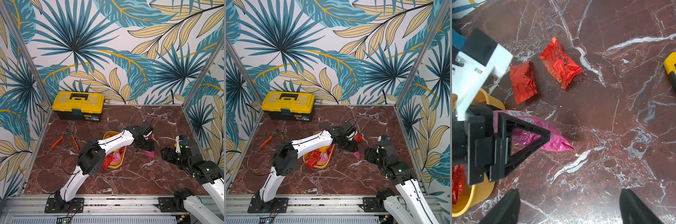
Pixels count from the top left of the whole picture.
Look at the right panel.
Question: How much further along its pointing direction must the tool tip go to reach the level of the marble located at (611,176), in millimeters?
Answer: 118 mm

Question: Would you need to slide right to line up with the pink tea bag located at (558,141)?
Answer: No

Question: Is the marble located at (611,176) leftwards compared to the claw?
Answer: No

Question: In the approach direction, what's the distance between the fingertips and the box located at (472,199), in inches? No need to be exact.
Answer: 4 in

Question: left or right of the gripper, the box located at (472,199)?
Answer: Left

